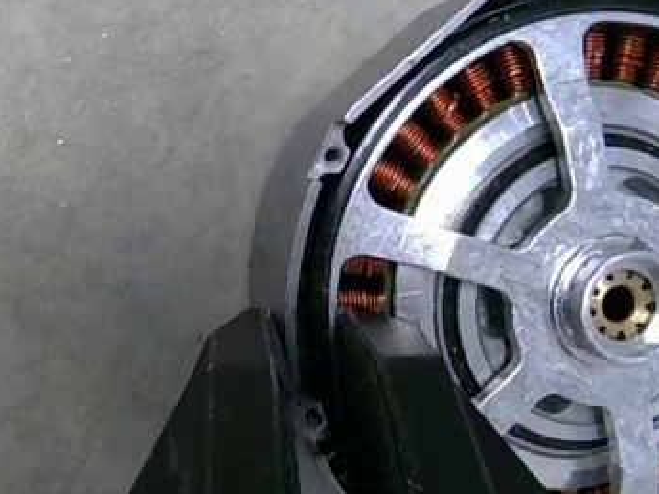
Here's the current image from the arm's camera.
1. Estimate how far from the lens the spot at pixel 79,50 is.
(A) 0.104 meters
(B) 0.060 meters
A
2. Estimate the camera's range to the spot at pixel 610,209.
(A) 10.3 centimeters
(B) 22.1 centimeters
A
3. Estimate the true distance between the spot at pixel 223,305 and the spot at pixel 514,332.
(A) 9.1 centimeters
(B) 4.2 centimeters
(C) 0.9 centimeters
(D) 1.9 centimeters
B
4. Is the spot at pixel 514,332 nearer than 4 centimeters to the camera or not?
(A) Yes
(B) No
B
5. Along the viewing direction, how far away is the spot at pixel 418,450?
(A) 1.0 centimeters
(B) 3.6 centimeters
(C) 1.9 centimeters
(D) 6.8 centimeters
D
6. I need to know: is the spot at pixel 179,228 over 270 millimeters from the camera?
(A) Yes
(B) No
B
